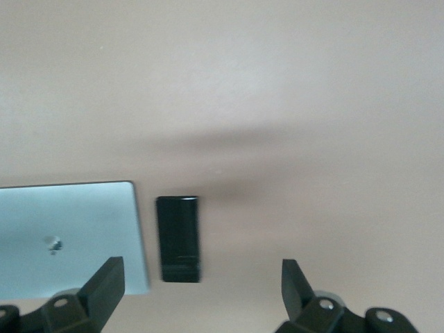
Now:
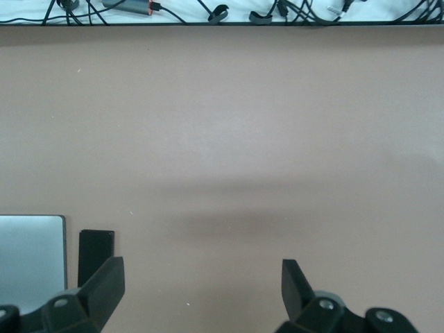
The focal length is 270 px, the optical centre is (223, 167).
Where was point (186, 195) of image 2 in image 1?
[291, 144]
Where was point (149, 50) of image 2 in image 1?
out of view
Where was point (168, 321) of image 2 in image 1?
[270, 295]
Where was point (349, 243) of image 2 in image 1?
out of view
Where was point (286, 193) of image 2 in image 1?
[425, 132]
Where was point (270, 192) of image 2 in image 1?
[403, 132]
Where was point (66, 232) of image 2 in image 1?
[139, 200]
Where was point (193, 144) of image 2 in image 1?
[299, 72]
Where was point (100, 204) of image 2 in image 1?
[178, 162]
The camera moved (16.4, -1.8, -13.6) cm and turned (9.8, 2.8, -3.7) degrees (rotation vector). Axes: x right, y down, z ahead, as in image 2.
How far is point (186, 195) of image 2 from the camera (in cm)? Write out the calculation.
Match in image 1: (291, 144)
Lens distortion: small
Without the rotation = (291, 144) rotated by (-9.8, -2.8, 3.7) degrees = (277, 194)
Disparity in x = 277 - 186 = 91 px
Pixels from centre = 277 - 223 = 54 px
Depth = (focal length × move right - pixels from centre × move ahead) / disparity = (270 × 16.4 - 54 × (-13.6)) / 91 = (4428 - (-734.4)) / 91 = 5162.4 / 91 = 56.7 cm
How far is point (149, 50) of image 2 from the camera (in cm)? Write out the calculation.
Match in image 1: out of view, so can't triangulate
Depth by eye ≈ 55.5 cm
